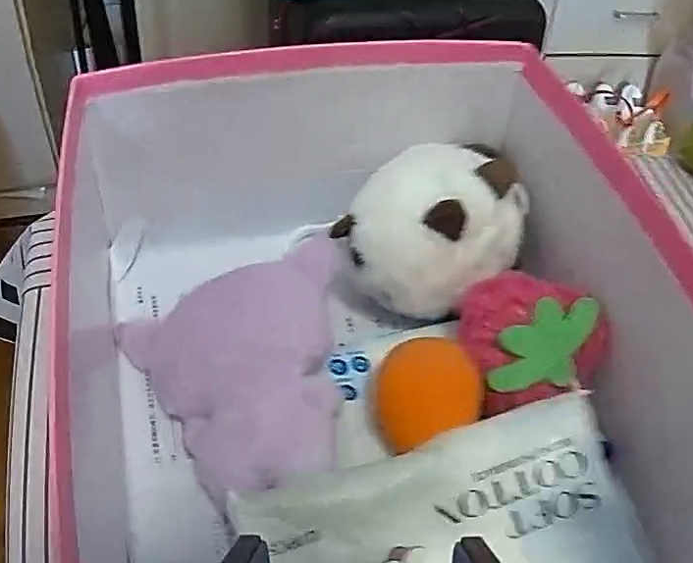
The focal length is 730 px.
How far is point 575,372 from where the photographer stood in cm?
27.5

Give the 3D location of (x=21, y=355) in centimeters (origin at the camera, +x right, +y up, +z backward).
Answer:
(-15.1, -3.1, -31.7)

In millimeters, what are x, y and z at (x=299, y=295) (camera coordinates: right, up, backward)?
(-18, -5, -286)

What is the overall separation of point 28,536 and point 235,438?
0.304 ft

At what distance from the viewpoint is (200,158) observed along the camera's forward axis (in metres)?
0.324

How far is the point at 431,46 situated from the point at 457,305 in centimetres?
11.5

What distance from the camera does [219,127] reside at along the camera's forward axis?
31.5 centimetres

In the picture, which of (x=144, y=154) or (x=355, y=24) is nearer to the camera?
(x=144, y=154)

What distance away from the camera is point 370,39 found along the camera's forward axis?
2.888 feet

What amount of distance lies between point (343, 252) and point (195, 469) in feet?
0.354

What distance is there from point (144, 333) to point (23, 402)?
6.3cm

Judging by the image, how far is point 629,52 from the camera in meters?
1.264

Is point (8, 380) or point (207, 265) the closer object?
point (207, 265)

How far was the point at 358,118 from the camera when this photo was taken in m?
0.328

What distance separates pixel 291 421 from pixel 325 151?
0.446 ft

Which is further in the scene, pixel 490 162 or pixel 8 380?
pixel 8 380

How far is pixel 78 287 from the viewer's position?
0.767 feet

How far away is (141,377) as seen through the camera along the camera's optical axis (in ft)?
1.007

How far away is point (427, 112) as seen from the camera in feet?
1.086

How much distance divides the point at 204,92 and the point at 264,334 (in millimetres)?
109

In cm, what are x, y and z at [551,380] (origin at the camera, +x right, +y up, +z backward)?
(7.8, -3.6, -26.9)

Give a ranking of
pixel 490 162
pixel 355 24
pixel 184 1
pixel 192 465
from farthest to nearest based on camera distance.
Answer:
pixel 184 1
pixel 355 24
pixel 490 162
pixel 192 465

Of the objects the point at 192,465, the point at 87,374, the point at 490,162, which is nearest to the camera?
the point at 87,374
